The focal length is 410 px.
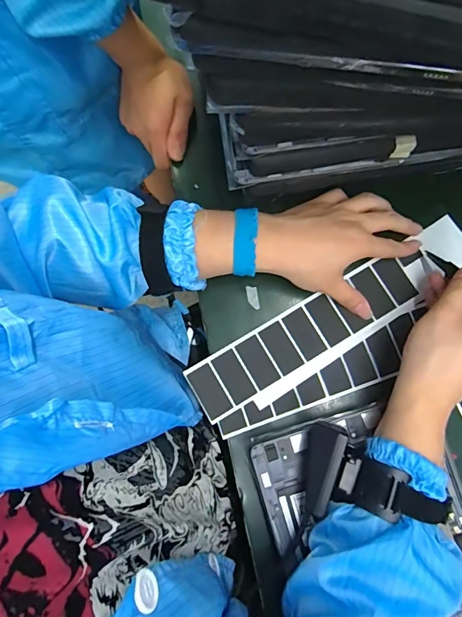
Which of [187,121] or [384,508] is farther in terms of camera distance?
[187,121]

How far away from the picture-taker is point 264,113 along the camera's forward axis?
0.831ft

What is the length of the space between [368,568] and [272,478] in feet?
0.36

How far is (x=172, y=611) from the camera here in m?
0.23

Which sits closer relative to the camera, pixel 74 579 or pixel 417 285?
pixel 74 579

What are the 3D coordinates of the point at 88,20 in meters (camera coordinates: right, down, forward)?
(-0.112, -0.227, 0.324)

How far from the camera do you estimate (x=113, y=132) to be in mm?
522

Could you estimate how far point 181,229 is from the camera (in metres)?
0.34

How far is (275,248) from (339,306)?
0.10 metres

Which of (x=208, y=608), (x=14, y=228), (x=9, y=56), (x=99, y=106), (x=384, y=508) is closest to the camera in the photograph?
(x=208, y=608)

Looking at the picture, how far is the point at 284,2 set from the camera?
157 millimetres

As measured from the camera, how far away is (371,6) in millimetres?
149

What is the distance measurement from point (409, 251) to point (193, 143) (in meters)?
0.25

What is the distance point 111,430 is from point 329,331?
232 mm

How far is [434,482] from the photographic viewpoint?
289 millimetres

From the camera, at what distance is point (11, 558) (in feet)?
0.60

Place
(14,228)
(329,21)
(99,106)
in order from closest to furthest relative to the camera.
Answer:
(329,21) < (14,228) < (99,106)

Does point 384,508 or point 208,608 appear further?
point 384,508

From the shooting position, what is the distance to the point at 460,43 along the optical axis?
15.8 cm

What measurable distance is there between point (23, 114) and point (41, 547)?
414mm

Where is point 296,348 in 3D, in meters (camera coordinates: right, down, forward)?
(0.065, 0.039, 0.401)

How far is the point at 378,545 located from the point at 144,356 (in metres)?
0.22

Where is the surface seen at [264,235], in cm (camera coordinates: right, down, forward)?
(2.9, -6.1, 33.7)
